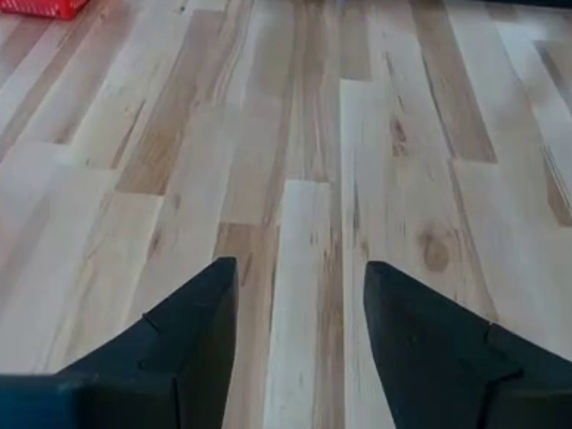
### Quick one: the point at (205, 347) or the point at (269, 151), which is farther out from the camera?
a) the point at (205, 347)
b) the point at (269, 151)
b

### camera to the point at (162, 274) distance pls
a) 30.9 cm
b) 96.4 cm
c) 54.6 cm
a

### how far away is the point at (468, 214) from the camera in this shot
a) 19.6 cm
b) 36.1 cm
b

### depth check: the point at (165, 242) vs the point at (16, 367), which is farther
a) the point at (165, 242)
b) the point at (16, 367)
a

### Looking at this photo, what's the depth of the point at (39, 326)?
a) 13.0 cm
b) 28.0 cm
b

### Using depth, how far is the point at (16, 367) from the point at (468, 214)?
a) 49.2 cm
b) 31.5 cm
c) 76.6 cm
b

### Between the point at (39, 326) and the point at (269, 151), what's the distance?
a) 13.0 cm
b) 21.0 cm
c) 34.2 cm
b

